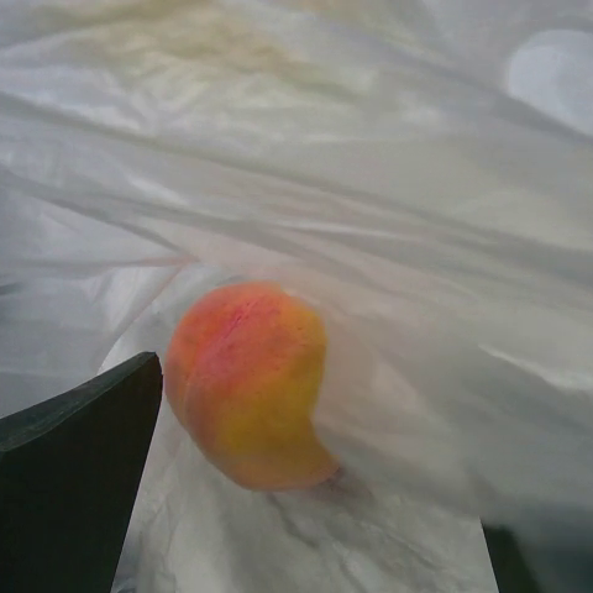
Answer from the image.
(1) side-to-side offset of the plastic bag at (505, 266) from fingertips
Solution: right: 0.083 metres
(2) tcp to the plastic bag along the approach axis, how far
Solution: 0.059 metres
